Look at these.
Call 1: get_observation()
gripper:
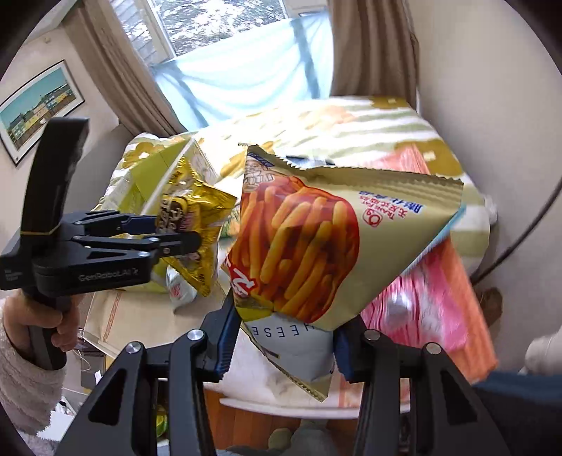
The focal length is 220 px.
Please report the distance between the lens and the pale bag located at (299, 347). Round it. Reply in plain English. It's roughly 9 cm from the lens.
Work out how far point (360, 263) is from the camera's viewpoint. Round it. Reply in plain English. Point (360, 263) sits about 7 cm away.
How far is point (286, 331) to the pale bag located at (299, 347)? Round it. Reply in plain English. Around 1 cm, point to point.
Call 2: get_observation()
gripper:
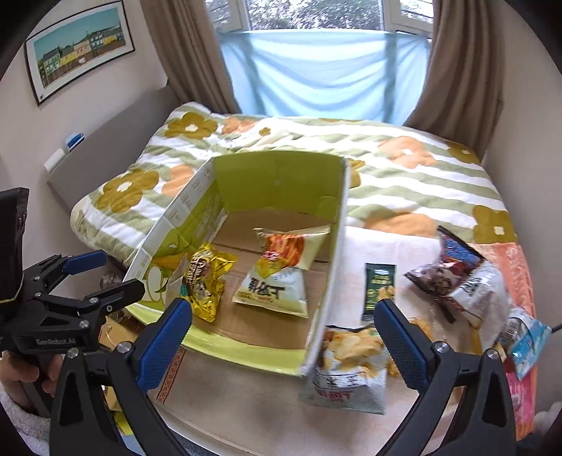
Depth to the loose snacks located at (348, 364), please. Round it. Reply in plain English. Approximately 20 cm.
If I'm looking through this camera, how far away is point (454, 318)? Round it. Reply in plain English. Somewhere near 22 cm.
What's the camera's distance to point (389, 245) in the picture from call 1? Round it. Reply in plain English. 7 cm from the camera.
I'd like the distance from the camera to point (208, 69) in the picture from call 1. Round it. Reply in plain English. About 110 cm.
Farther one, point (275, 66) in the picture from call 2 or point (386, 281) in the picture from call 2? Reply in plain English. Looks like point (275, 66) in the picture from call 2.
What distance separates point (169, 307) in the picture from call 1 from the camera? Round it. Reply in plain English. I'd say 31 cm.
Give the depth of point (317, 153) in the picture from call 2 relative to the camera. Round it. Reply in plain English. Its depth is about 32 cm.
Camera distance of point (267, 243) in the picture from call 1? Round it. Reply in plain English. 7 cm, roughly.
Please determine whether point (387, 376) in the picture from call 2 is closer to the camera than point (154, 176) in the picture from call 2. Yes.
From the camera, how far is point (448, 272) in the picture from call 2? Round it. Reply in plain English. Approximately 23 cm.
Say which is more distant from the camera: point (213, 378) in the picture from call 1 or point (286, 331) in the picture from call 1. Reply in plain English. Probably point (286, 331) in the picture from call 1.
